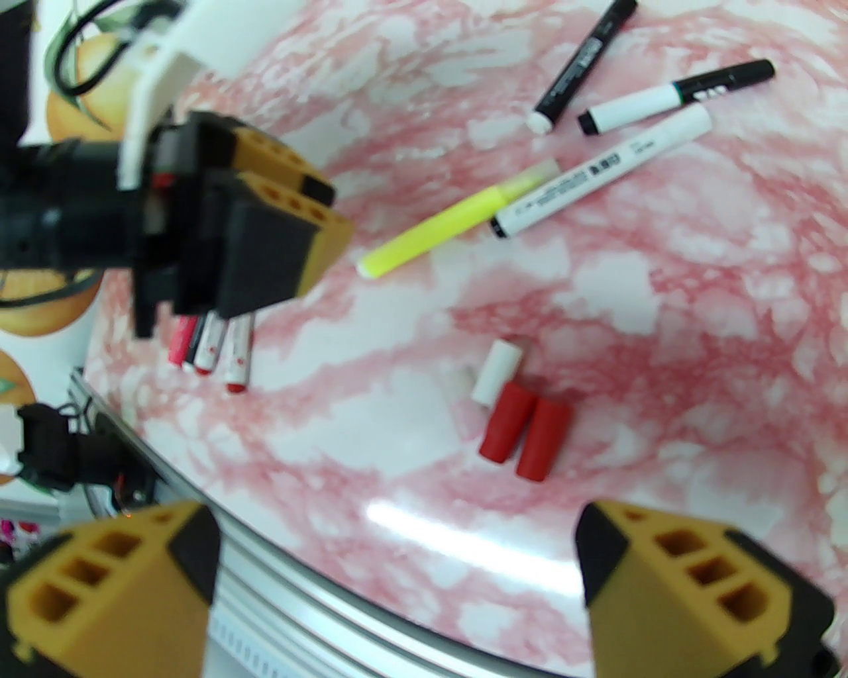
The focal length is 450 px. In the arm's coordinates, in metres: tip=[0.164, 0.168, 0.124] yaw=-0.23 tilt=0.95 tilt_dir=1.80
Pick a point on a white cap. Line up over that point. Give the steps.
White cap: at (505, 356)
Spot straight below the gripper: (543, 495)
Offset right in the picture ~ -0.011 m
Offset up in the picture ~ 0.068 m
Picture right, in the arm's axes = (cos(yaw), sin(yaw)) = (cos(-0.23), sin(-0.23)) = (0.974, -0.228)
Picture up, in the arm's axes = (-sin(yaw), cos(yaw)) = (0.228, 0.974)
Move = offset right * picture right + offset up * picture up = -0.011 * (0.974, -0.228) + 0.068 * (0.228, 0.974) = (0.005, 0.069) m
New position = tip + move = (0.164, 0.168) + (0.005, 0.069) = (0.169, 0.237) m
Distance to move = sqrt(0.005**2 + 0.069**2) = 0.069 m
Already lined up (within 0.02 m)? 0.069 >= 0.02, so no
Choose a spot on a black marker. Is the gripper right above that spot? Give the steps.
Black marker: at (548, 109)
Spot straight below the gripper: (543, 495)
Offset right in the picture ~ 0.037 m
Offset up in the picture ~ 0.204 m
Picture right, in the arm's axes = (cos(yaw), sin(yaw)) = (cos(-0.23), sin(-0.23)) = (0.974, -0.228)
Picture up, in the arm's axes = (-sin(yaw), cos(yaw)) = (0.228, 0.974)
Move = offset right * picture right + offset up * picture up = 0.037 * (0.974, -0.228) + 0.204 * (0.228, 0.974) = (0.083, 0.190) m
New position = tip + move = (0.164, 0.168) + (0.083, 0.190) = (0.247, 0.358) m
Distance to move = sqrt(0.083**2 + 0.190**2) = 0.207 m
Lined up (within 0.02 m)? 0.207 >= 0.02, so no
